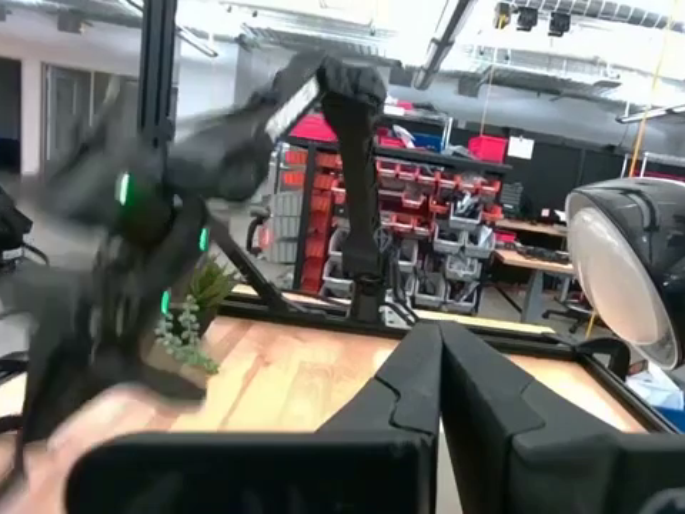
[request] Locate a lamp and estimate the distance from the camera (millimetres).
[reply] column 674, row 264, 239 millimetres
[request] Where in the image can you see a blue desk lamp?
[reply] I can't find the blue desk lamp in this picture.
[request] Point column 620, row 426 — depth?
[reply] Its depth is about 543 millimetres.
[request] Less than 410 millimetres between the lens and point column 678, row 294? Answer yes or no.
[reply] Yes.
